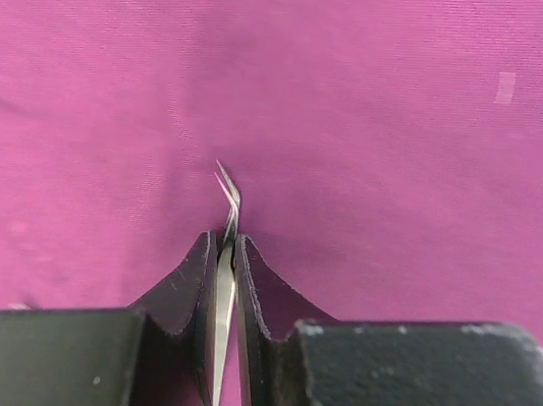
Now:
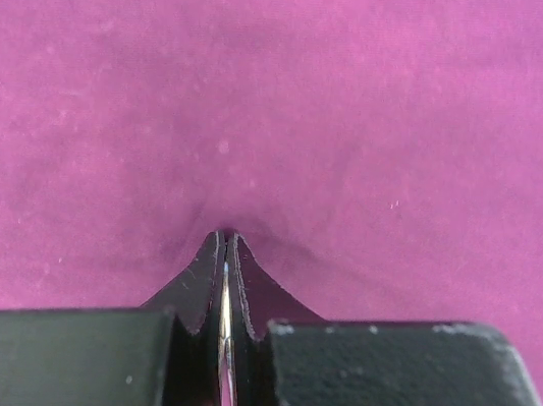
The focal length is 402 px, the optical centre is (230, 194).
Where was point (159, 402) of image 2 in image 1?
on the gripper
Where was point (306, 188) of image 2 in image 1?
[90, 265]
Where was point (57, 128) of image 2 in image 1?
out of view
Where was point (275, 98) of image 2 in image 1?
[52, 189]
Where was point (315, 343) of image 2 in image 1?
on the gripper
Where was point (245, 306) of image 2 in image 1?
on the gripper
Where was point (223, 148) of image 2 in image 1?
[16, 227]
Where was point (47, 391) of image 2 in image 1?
on the gripper
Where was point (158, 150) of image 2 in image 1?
out of view
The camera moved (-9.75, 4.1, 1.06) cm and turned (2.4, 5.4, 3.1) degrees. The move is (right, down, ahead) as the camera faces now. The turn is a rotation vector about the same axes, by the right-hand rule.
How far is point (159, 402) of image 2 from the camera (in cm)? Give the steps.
Match in image 1: it moves with the camera, so can't triangulate
Depth ≈ 3.1 cm
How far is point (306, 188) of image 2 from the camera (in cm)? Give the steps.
Match in image 1: (90, 265)
Lens distortion: small
With the camera's turn undone = (90, 265) rotated by (-2.4, -5.4, -3.1) degrees = (49, 295)
Disparity in x = 49 − 306 = -257 px
Pixels from centre = 49 − 230 = -181 px
Depth = (focal length × move right − pixels from centre × move ahead) / disparity = (402 × (-9.75) − (-181) × 1.06) / (-257) = (-3919.5 − (-191.86)) / (-257) = -3727.64 / (-257) = 14.5 cm
